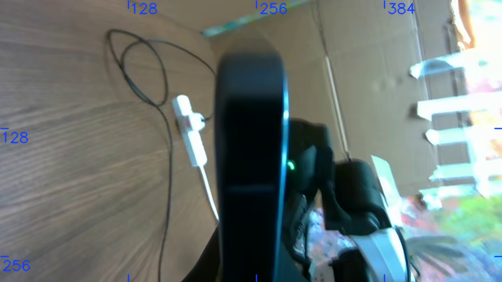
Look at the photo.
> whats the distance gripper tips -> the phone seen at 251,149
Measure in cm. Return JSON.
{"result_cm": 5.6}
